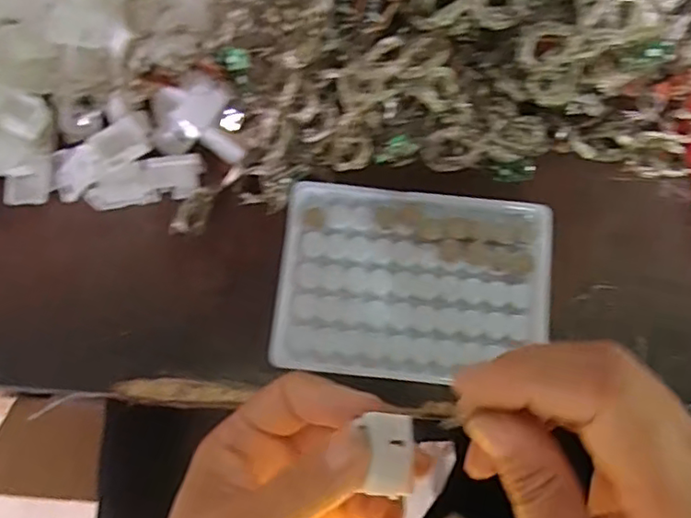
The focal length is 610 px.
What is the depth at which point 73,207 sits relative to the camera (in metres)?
0.329

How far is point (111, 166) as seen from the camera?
1.039ft

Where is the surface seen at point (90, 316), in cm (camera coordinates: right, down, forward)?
(-13.6, 3.1, 32.3)

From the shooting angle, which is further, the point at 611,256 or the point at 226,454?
the point at 611,256

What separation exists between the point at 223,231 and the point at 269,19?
0.359 ft

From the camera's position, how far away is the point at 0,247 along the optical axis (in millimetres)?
331

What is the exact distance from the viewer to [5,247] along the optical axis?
0.331 meters

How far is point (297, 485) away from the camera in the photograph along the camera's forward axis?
205mm

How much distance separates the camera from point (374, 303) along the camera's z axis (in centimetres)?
30.2

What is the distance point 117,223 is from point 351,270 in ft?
0.435

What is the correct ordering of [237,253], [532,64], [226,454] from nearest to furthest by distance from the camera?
[226,454], [532,64], [237,253]

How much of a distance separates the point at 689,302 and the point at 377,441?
0.202m

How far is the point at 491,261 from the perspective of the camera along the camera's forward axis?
307 millimetres

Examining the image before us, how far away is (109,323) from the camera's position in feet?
1.059

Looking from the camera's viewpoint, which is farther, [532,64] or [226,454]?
[532,64]

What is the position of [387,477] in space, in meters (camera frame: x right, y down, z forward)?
(0.014, 0.074, 0.206)

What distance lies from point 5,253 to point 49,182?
0.046 meters

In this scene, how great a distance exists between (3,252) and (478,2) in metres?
0.278

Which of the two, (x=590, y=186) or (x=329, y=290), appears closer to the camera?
(x=329, y=290)

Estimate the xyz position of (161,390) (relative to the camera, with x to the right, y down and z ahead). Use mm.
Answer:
(-94, 67, 311)

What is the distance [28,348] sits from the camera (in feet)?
1.050

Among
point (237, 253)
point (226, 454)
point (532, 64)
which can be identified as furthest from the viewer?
point (237, 253)

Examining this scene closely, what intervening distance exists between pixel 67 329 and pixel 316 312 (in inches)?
5.34
